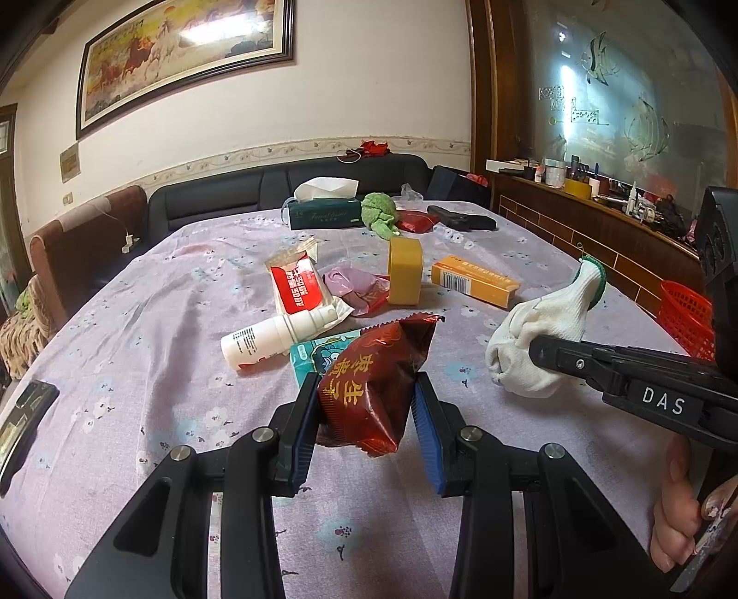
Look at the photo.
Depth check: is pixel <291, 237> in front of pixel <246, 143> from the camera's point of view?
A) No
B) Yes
B)
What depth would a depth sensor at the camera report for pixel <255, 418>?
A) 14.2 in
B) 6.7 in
B)
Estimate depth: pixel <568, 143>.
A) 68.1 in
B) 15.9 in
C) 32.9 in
C)
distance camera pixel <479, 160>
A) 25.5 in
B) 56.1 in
B)
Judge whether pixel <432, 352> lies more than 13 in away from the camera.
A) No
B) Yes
A)
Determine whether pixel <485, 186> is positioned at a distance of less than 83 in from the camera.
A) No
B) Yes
B)
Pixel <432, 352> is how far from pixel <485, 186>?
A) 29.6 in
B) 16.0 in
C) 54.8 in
C)
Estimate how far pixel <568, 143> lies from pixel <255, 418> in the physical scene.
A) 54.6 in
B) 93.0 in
A)
